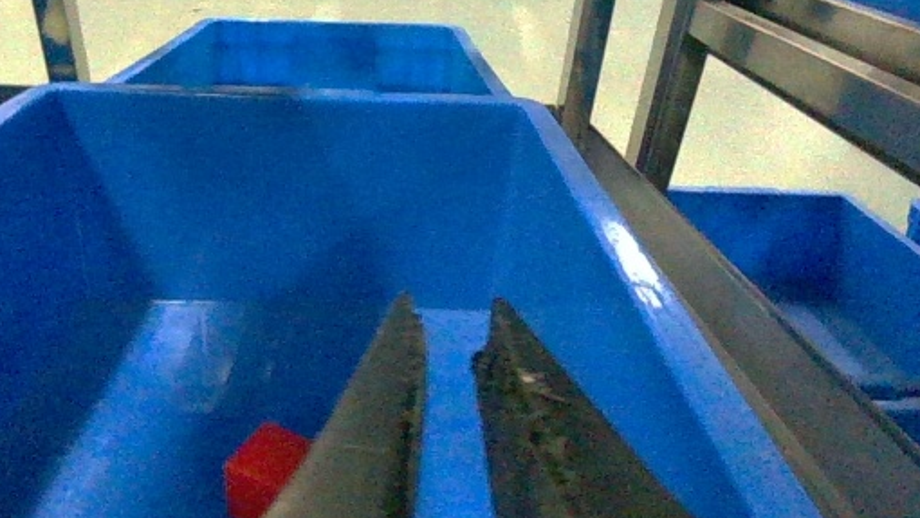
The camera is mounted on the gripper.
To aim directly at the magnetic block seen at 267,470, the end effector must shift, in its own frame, down.
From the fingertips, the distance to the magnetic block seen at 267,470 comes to 298 mm.
